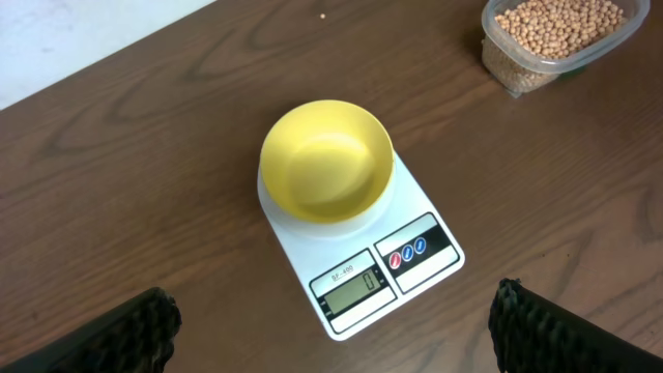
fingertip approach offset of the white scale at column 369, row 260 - 0.191 m.
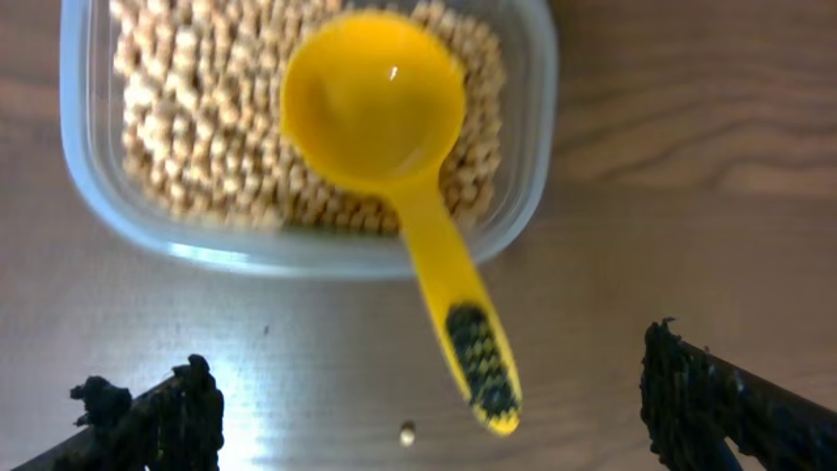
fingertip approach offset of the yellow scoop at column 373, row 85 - 0.101 m.
